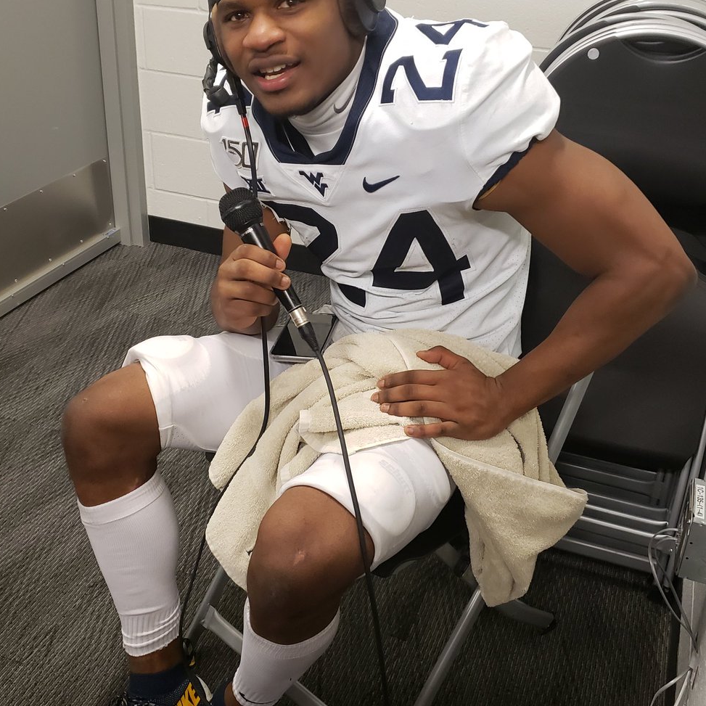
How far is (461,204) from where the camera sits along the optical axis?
1.05 m

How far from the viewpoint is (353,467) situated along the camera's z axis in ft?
3.20

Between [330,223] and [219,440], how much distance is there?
0.35 m

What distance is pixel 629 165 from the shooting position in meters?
1.37

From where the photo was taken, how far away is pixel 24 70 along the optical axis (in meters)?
2.27

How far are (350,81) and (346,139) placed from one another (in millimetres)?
73

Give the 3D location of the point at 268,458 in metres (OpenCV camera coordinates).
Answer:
(-0.11, 0.14, 1.08)

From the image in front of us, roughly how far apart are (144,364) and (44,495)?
0.77 metres

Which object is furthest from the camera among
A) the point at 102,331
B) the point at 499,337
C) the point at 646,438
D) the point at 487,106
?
the point at 102,331

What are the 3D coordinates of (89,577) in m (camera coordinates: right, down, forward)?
(-0.50, 0.43, 1.56)

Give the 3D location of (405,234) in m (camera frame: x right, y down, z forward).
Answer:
(0.07, -0.16, 1.09)

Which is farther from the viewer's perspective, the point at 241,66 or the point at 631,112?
the point at 631,112

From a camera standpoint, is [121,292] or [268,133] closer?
[268,133]

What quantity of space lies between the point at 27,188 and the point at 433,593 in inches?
66.4

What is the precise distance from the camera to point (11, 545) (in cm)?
161

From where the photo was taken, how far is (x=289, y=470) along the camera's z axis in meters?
1.05

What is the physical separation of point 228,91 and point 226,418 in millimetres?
471

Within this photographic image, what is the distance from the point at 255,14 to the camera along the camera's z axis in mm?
1003

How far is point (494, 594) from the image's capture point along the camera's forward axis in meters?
1.11

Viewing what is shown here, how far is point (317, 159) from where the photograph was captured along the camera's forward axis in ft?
3.58

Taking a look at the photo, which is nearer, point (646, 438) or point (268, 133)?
point (268, 133)

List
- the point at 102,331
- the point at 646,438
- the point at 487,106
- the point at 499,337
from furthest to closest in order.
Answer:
the point at 102,331 → the point at 646,438 → the point at 499,337 → the point at 487,106

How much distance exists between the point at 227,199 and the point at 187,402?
11.5 inches
